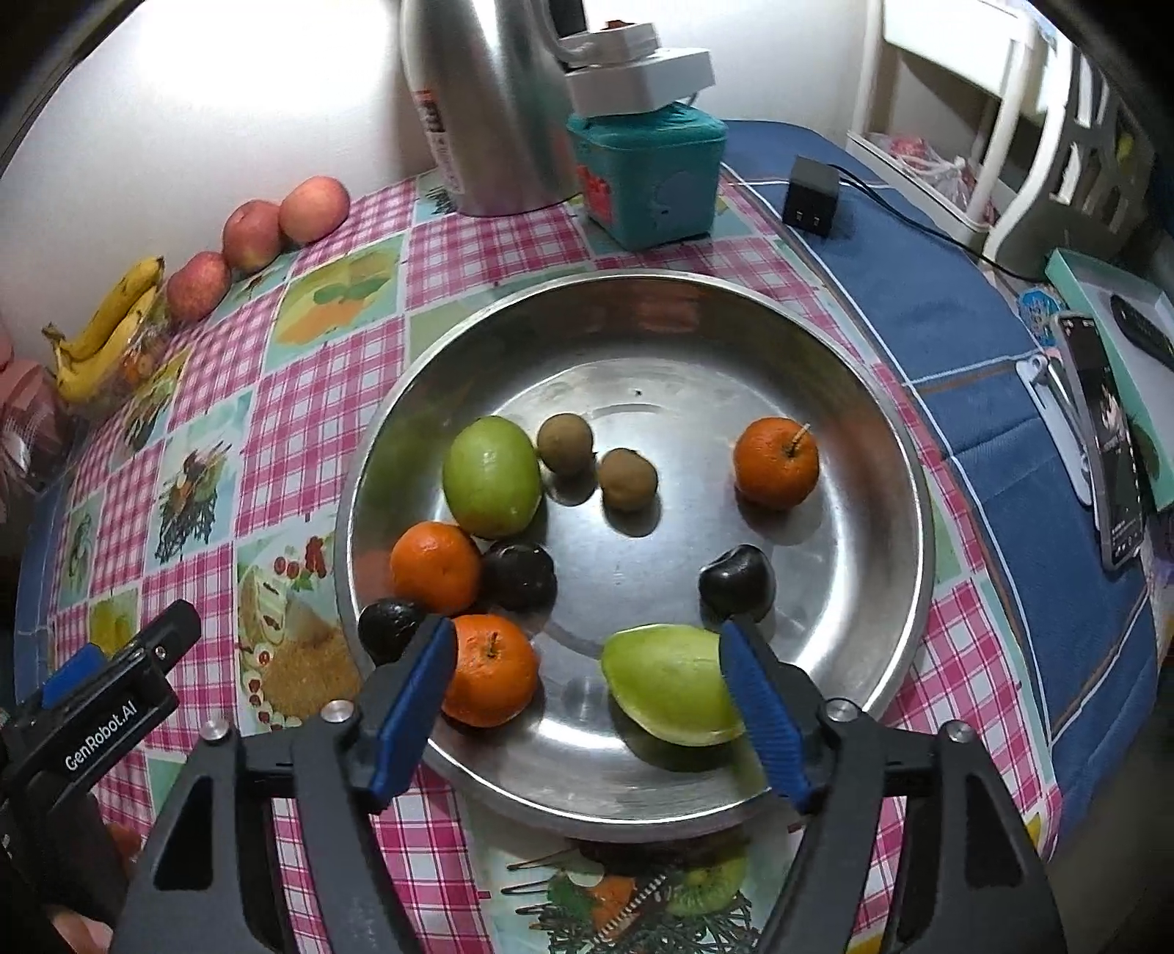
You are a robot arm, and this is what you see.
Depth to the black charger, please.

8.7 in

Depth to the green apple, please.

6.1 in

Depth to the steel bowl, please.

7.7 in

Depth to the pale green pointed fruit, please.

4.8 in

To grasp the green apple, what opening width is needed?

1.5 in

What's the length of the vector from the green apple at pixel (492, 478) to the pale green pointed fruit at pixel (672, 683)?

3.6 in

